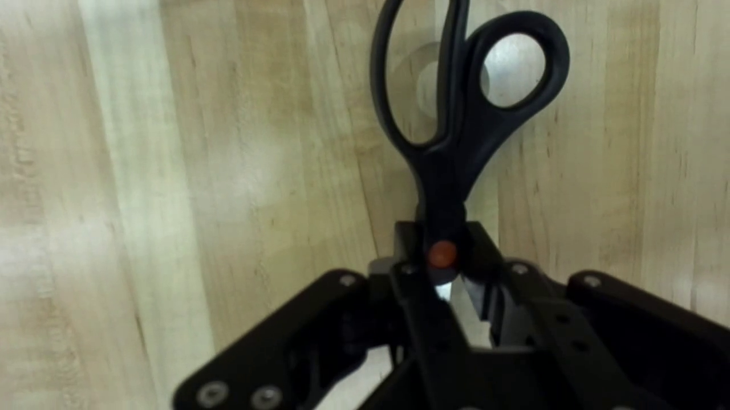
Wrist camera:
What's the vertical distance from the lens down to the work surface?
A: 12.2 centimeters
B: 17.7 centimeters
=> B
